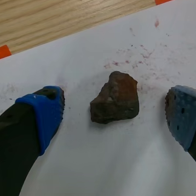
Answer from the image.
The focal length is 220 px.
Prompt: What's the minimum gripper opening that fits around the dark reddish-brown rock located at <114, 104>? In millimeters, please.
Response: About 22 mm

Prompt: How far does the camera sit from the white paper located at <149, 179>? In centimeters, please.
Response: About 12.9 cm

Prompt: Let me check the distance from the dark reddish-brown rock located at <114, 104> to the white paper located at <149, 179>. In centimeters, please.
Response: About 5.7 cm

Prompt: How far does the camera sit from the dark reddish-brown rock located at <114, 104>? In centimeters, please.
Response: About 10.6 cm

